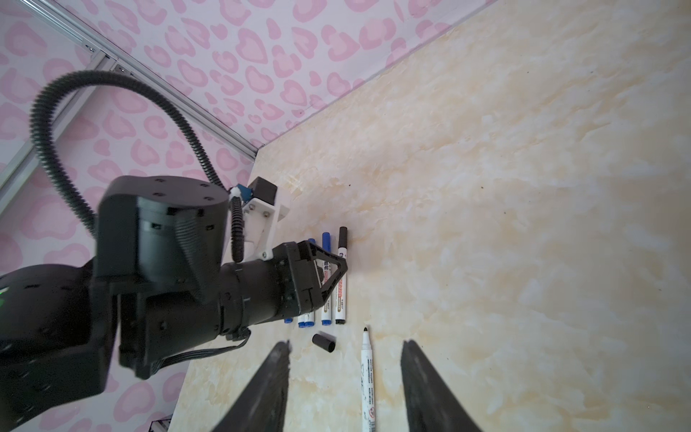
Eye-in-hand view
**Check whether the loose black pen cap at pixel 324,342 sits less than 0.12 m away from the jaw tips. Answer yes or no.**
No

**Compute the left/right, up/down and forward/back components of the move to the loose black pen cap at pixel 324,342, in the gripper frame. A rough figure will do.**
In the gripper's own frame, the offset from the fingertips to the loose black pen cap at pixel 324,342 is 0.02 m left, 0.20 m down and 0.16 m forward.

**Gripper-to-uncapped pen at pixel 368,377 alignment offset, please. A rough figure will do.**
Centering the claw on the uncapped pen at pixel 368,377 means moving it 0.03 m right and 0.19 m down.

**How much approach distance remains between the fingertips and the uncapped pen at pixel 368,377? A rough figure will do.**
The along-axis distance from the fingertips to the uncapped pen at pixel 368,377 works out to 0.11 m.

